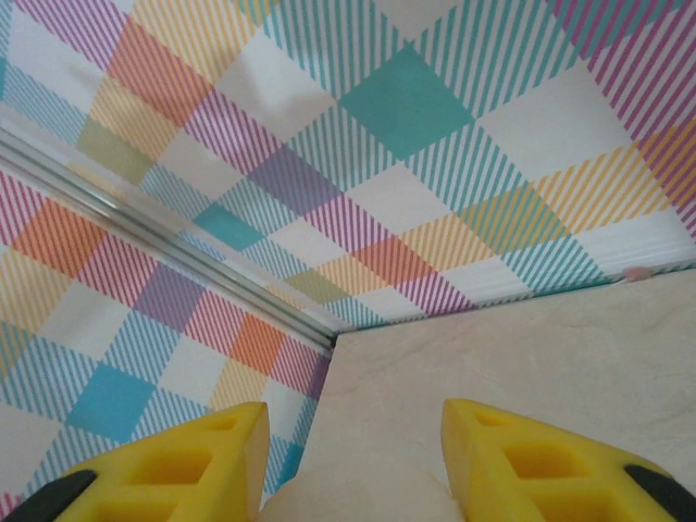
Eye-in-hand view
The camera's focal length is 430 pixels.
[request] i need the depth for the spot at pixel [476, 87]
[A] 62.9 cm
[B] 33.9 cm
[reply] [B]
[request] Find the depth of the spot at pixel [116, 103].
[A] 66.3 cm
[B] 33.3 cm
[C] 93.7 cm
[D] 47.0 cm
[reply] [D]
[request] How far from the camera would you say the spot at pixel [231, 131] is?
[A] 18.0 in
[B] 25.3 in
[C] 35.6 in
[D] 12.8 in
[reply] [A]
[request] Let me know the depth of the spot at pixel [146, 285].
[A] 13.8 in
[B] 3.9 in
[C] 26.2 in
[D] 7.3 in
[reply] [C]
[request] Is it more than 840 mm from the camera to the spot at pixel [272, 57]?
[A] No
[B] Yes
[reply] [A]
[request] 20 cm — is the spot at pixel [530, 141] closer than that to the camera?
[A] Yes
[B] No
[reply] [B]
